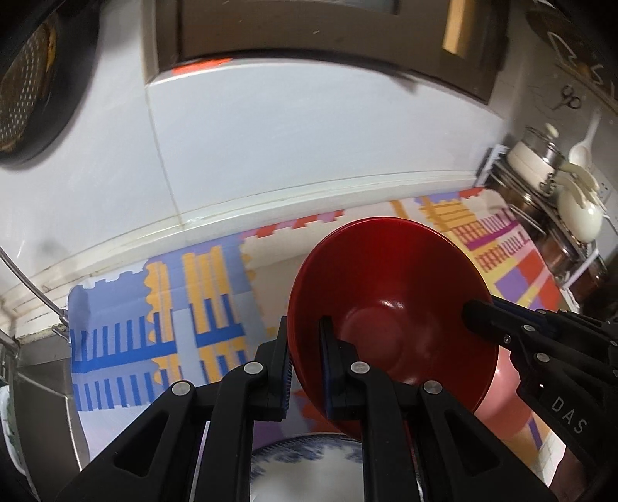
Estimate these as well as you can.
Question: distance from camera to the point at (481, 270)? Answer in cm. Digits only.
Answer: 34.4

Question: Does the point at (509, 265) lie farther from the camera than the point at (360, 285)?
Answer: Yes.

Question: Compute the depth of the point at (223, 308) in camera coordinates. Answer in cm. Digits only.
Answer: 27.1

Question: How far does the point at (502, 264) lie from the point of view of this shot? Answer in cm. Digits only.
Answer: 36.1

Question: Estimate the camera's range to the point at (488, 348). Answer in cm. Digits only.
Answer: 9.3

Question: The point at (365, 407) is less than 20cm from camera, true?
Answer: Yes.

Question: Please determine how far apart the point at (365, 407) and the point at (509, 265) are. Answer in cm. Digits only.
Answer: 50.8

